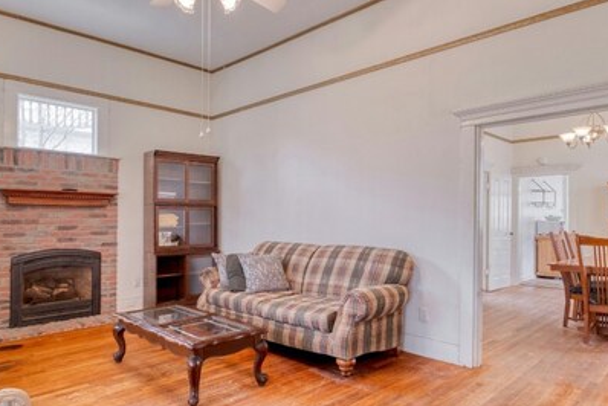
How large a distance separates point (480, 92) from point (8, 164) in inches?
184

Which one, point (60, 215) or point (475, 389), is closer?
point (475, 389)

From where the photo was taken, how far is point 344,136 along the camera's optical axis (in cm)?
440

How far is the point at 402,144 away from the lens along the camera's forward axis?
12.8ft

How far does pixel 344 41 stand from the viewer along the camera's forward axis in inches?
175

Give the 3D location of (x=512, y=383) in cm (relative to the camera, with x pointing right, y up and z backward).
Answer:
(154, -135, -304)

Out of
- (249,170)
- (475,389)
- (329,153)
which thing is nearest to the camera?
(475,389)

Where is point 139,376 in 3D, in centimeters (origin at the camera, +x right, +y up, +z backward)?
(-127, -134, -311)

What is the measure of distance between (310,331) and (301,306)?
0.82 feet

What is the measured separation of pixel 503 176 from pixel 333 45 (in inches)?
185

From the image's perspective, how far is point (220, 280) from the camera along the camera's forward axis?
14.2ft

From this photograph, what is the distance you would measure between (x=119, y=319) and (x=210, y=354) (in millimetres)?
1132

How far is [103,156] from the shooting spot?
5024mm

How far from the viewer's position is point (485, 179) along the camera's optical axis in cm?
698

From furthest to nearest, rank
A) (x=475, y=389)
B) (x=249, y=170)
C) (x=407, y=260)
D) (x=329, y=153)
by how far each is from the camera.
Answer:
(x=249, y=170) → (x=329, y=153) → (x=407, y=260) → (x=475, y=389)

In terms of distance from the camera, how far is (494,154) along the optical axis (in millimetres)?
7459

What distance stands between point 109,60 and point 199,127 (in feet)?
4.65

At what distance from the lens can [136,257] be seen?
528 centimetres

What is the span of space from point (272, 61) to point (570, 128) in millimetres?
5574

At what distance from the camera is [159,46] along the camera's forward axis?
5.35 meters

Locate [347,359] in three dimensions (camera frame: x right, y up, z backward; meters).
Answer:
(0.33, -1.20, -3.12)

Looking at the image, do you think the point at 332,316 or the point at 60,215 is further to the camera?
the point at 60,215
